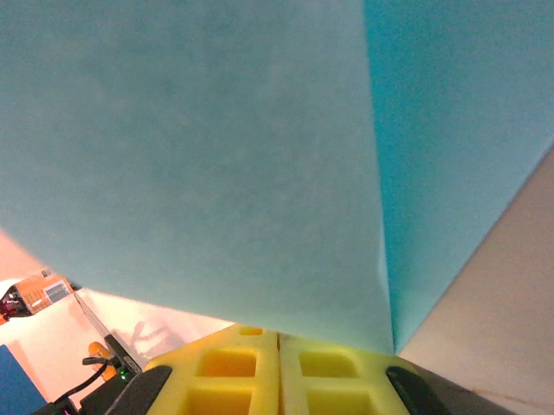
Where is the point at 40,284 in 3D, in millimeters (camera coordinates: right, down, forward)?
(-286, 93, 409)

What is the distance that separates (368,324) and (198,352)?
0.114 feet

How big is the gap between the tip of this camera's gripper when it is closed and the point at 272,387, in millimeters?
36

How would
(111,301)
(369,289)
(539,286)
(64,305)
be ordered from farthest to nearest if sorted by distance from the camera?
(64,305) > (111,301) > (369,289) > (539,286)

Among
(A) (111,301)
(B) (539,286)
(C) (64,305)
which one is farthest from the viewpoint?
(C) (64,305)

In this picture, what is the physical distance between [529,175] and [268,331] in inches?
2.32

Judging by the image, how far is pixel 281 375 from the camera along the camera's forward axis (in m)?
0.062

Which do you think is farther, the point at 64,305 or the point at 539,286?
the point at 64,305

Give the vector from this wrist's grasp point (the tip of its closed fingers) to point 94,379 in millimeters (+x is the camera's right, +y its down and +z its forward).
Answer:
(-239, 193, 349)

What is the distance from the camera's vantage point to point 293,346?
0.072 meters

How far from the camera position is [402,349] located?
6.6 cm

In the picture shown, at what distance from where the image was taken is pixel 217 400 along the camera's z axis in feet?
0.196

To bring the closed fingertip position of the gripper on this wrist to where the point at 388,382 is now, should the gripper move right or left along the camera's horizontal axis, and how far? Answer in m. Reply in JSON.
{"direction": "right", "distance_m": 0.018}

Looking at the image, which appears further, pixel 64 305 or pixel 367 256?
pixel 64 305

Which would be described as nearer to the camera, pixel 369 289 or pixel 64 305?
pixel 369 289

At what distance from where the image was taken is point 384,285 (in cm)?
6.3

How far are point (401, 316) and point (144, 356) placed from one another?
35.8 cm

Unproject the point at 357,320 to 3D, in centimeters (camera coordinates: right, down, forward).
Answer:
(1.6, 2.3, 6.8)

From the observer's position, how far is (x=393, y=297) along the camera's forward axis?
62mm

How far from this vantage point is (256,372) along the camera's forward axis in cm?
6.2

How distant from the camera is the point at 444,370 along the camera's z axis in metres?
0.061

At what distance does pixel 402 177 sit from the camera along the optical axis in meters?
0.052

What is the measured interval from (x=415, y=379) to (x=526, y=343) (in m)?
0.020

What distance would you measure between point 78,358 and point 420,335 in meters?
0.797

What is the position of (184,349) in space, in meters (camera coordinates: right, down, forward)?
(-0.019, 0.030, 0.070)

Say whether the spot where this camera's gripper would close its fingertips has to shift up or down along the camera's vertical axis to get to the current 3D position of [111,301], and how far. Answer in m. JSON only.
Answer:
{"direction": "down", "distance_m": 0.070}
